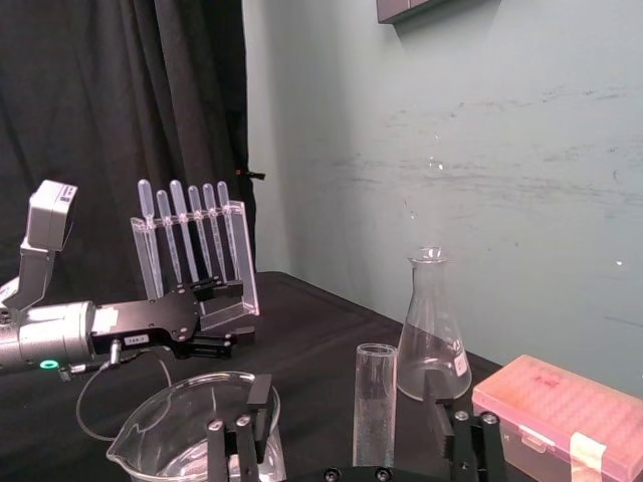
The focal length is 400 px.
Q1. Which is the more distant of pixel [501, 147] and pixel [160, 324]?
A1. pixel [501, 147]

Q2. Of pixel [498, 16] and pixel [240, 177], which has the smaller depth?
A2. pixel [498, 16]

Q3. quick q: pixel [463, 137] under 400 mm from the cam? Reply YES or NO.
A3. NO

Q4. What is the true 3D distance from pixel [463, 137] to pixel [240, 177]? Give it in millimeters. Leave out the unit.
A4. 678

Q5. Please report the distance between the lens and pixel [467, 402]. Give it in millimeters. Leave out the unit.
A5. 404

